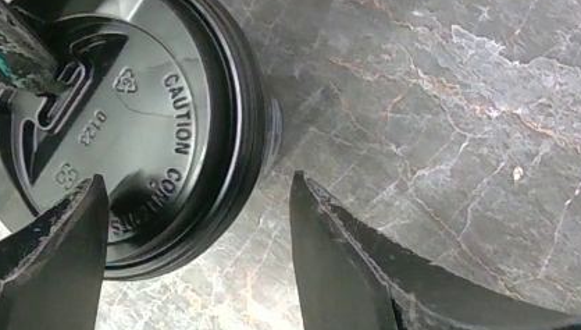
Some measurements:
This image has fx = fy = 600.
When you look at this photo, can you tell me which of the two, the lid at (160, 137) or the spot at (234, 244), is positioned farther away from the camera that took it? The spot at (234, 244)
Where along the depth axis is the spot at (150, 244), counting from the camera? 5.9 inches
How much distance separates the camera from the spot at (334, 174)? 9.9 inches
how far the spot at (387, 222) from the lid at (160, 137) 4.9 inches
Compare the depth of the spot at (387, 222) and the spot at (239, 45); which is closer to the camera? The spot at (239, 45)
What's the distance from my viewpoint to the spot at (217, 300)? 10.3 inches
